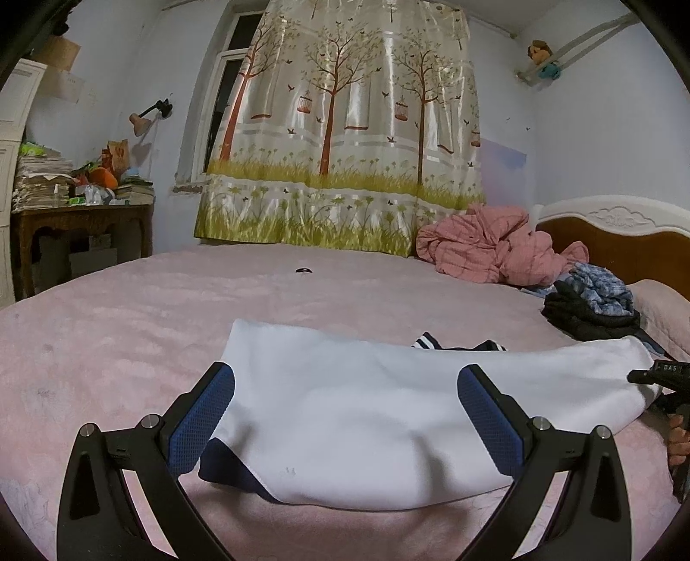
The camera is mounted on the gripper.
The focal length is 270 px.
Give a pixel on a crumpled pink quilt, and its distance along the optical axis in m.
(487, 250), 1.04 m
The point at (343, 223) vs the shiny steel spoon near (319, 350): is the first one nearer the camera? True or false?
I don't see the shiny steel spoon anywhere in the frame.
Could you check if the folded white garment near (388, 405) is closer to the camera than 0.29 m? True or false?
True.
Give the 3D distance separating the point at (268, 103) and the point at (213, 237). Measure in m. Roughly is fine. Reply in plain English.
About 0.71 m, straight-line.
